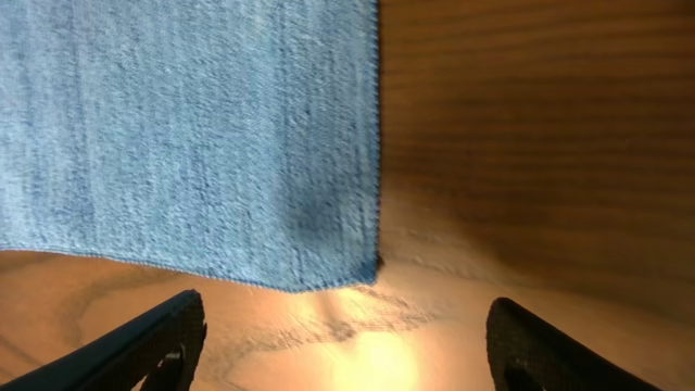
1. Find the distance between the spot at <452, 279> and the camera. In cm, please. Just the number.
11.8
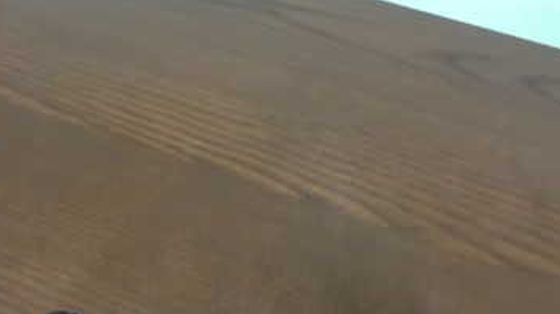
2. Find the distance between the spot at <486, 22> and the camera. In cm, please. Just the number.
59.5
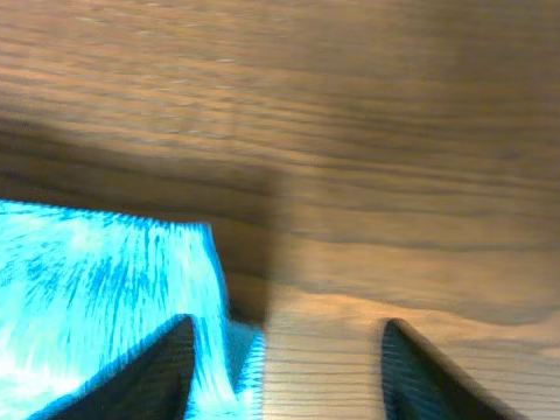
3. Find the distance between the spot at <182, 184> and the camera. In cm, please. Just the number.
18.5
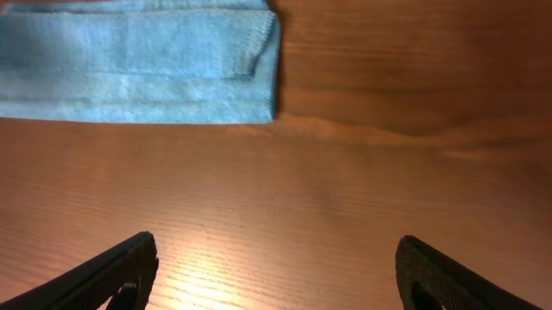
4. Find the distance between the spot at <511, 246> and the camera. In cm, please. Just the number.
21.4
